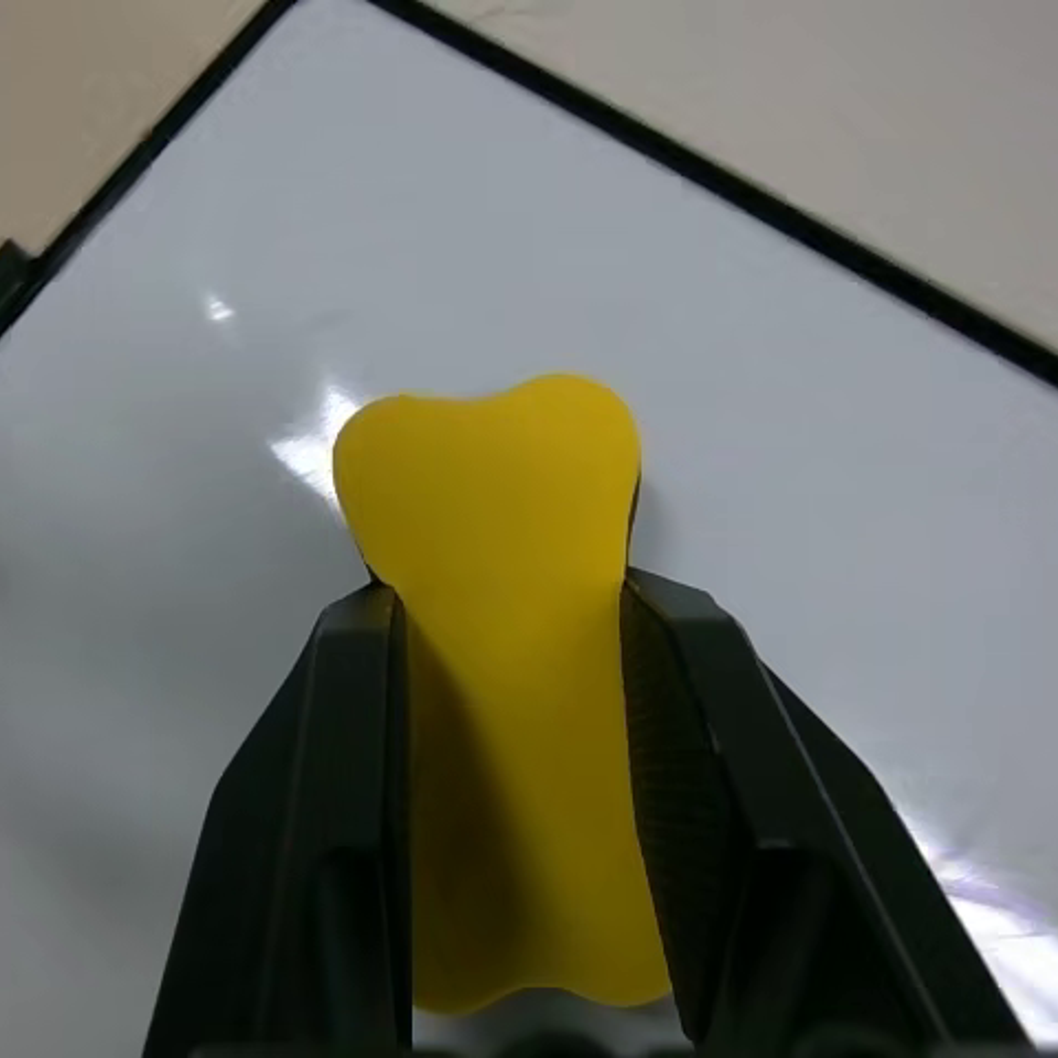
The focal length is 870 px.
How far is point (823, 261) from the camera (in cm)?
12.6
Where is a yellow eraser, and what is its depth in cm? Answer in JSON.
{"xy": [486, 505], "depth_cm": 9.8}
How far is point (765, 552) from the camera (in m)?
0.114
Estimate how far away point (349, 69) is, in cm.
14.1
